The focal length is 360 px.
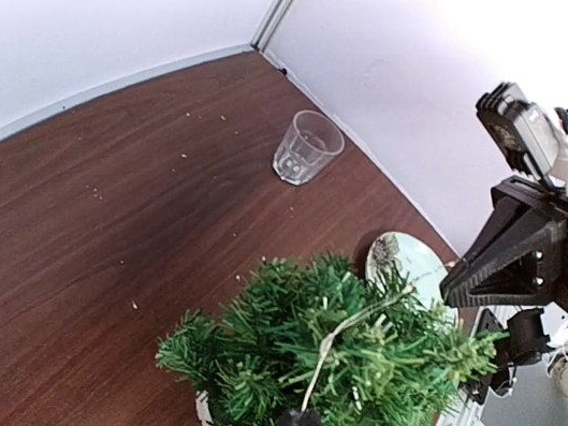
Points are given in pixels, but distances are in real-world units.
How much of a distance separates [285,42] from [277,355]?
0.724 metres

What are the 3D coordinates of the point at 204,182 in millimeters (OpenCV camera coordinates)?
(-108, -41, 485)

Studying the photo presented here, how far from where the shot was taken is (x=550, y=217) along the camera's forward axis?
17.6 centimetres

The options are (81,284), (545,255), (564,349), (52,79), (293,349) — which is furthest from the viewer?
(564,349)

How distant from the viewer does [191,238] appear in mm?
432

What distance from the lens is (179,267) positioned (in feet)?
1.330

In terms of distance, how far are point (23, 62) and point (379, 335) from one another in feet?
1.621

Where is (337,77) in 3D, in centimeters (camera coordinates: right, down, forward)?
(11.0, -28.3, 71.5)

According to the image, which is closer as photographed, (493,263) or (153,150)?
(493,263)

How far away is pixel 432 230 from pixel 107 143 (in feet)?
1.934

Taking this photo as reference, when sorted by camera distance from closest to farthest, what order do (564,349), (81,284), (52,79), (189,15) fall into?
(81,284) < (52,79) < (189,15) < (564,349)

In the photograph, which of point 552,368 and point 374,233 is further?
point 552,368

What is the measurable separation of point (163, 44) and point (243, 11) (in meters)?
0.185

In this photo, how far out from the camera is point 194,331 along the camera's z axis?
21.7cm

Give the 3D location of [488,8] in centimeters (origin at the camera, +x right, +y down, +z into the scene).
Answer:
(33.8, -35.4, 47.9)

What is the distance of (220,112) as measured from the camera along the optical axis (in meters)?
0.575

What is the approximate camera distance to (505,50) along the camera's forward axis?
49.7 centimetres

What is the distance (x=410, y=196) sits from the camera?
0.750m

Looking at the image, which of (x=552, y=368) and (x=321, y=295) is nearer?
(x=321, y=295)

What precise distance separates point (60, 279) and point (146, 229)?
0.120 meters

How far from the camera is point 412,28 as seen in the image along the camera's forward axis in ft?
1.889

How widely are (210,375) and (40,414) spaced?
0.210 m

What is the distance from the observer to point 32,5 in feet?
1.000
